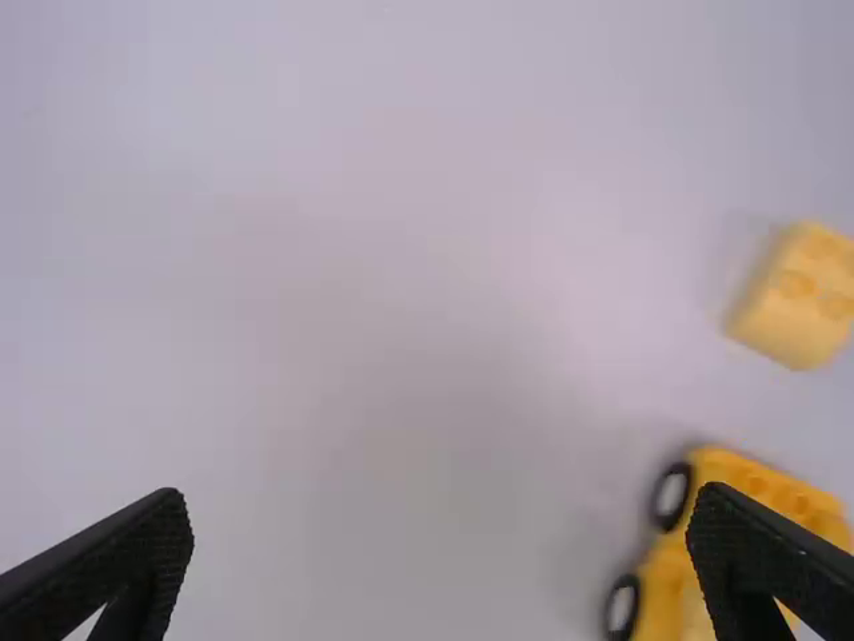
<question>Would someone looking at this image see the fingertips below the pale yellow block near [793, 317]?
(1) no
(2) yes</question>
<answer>2</answer>
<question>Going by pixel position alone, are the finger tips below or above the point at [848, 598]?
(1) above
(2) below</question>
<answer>1</answer>
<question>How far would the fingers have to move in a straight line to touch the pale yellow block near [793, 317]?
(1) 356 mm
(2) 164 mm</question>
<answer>2</answer>
